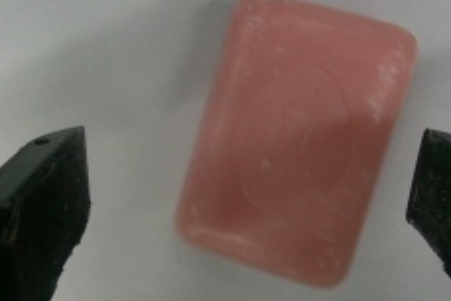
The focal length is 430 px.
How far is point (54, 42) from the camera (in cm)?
15.4
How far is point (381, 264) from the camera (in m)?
0.15
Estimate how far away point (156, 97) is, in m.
0.15
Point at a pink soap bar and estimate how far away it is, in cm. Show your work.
Location: (316, 71)
Edges: (253, 265), (332, 9)
Size in pixels = sqrt((332 - 253)**2 + (265 - 9)**2) = 268 px
Physical size ~ 7.6 cm
Distance from the camera = focal length * physical size / size in pixels = 430 * 7.6 / 268 = 12.2 cm
